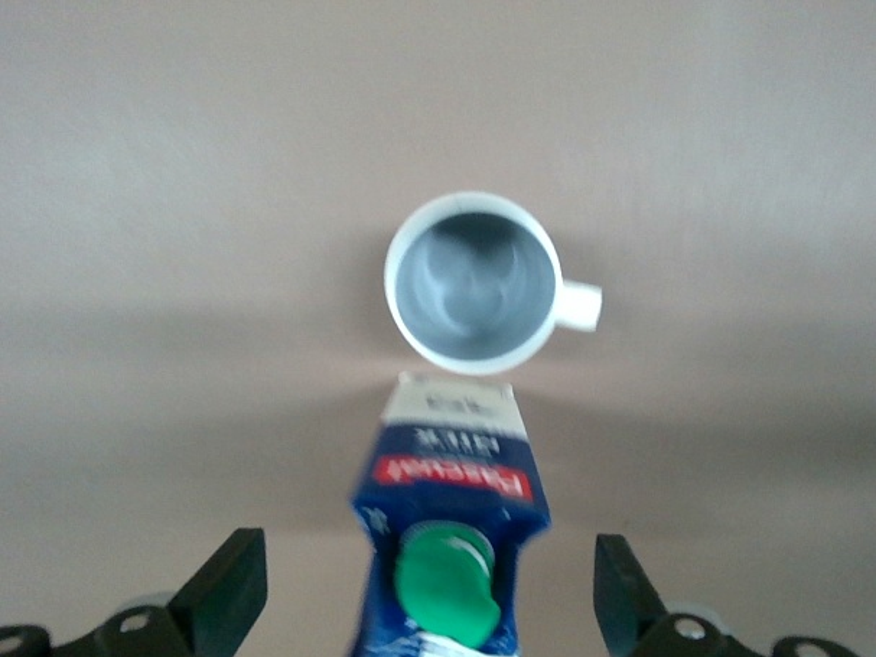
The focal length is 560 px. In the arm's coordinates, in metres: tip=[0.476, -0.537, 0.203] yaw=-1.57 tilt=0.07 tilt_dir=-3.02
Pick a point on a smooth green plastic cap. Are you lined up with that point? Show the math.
Smooth green plastic cap: pixel (443, 571)
Spot straight below the gripper: (434, 533)
Gap right in the image ~ 0.003 m
Gap up in the image ~ -0.011 m
Image right, in the arm's axes = (cos(yaw), sin(yaw)) = (cos(-1.57), sin(-1.57)) = (0.001, -1.000)
Image up, in the arm's axes = (-sin(yaw), cos(yaw)) = (1.000, 0.001)
Move = gap right * image right + gap up * image up = 0.003 * (0.001, -1.000) + (-0.011) * (1.000, 0.001) = (-0.011, -0.003) m
Target = tip + move = (0.476, -0.537) + (-0.011, -0.003) = (0.465, -0.540) m
Distance to move = sqrt((-0.011)**2 + (-0.003)**2) = 0.011 m
Lined up (within 0.02 m)? 0.011 < 0.02, so yes
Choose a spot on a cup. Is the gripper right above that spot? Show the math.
Cup: pixel (479, 295)
Spot straight below the gripper: (434, 533)
Gap right in the image ~ 0.022 m
Gap up in the image ~ 0.068 m
Image right, in the arm's axes = (cos(yaw), sin(yaw)) = (cos(-1.57), sin(-1.57)) = (0.001, -1.000)
Image up, in the arm's axes = (-sin(yaw), cos(yaw)) = (1.000, 0.001)
Move = gap right * image right + gap up * image up = 0.022 * (0.001, -1.000) + 0.068 * (1.000, 0.001) = (0.068, -0.022) m
Target = tip + move = (0.476, -0.537) + (0.068, -0.022) = (0.544, -0.559) m
Distance to move = sqrt(0.068**2 + (-0.022)**2) = 0.071 m
Lined up (within 0.02 m)? 0.071 >= 0.02, so no
